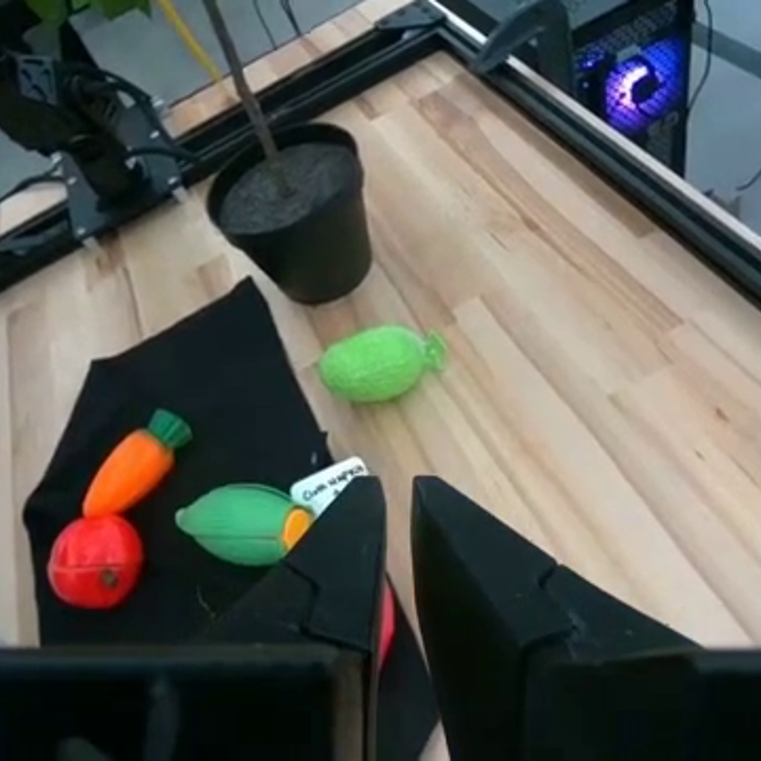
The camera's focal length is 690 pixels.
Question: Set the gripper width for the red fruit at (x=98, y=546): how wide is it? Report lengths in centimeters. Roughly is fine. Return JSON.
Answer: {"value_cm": 5}

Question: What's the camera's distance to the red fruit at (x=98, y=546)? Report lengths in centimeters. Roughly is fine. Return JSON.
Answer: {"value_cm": 43}

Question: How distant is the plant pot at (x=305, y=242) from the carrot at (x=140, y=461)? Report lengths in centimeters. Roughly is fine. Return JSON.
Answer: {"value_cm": 19}

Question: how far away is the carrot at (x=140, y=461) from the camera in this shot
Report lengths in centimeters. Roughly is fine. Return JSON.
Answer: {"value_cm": 48}

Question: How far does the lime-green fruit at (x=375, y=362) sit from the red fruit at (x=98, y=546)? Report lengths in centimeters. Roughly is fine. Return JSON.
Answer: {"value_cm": 21}

